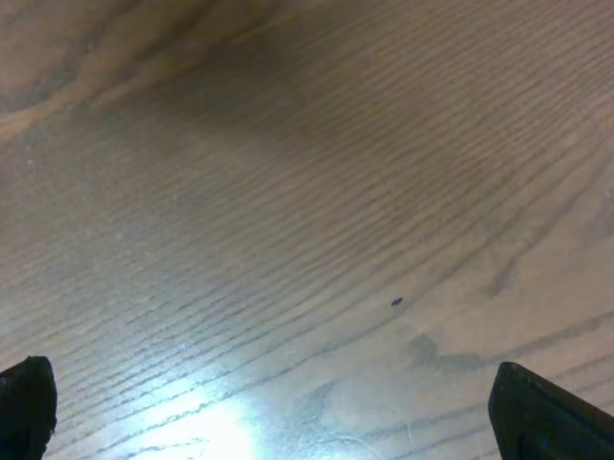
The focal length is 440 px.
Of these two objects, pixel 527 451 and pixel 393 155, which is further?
pixel 393 155

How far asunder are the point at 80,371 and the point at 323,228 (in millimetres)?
144

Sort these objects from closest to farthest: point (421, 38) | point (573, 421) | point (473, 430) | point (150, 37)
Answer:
1. point (573, 421)
2. point (150, 37)
3. point (421, 38)
4. point (473, 430)

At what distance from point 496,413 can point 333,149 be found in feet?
0.51

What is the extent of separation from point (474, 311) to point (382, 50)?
0.15m

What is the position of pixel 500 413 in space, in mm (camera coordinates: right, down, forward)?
(41, 39, 95)

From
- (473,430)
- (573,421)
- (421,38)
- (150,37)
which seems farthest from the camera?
(473,430)

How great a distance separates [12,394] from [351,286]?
0.580ft

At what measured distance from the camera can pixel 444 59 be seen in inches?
9.24

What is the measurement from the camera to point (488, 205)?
0.802ft

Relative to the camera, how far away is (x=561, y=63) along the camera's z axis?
245mm

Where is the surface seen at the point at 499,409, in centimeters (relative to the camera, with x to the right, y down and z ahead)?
(4.1, 3.8, 9.6)

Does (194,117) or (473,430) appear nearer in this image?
(194,117)

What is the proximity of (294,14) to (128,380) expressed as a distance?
0.20 m

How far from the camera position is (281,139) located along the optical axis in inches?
8.80

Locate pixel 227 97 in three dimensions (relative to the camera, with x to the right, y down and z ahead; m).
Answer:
(-0.040, -0.066, 0.217)

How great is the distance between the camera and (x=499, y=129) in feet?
0.80

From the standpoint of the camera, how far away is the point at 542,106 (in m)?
0.24

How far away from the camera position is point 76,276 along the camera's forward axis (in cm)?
21.1

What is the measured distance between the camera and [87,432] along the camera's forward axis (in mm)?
217

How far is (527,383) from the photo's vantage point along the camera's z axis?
87 mm

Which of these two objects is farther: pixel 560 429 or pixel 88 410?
pixel 88 410

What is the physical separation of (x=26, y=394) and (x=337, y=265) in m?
0.17
